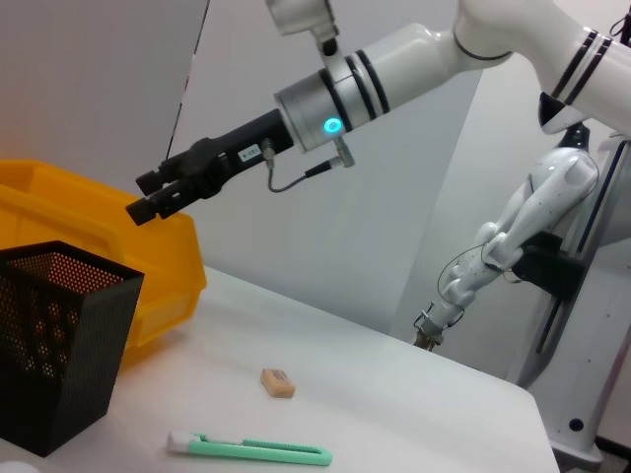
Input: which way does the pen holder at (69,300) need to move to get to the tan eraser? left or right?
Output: right
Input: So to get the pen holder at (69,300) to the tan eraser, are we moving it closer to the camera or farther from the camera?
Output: farther
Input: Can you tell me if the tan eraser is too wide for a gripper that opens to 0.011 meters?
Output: Yep.
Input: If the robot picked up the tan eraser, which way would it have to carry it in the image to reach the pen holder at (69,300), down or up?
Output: up
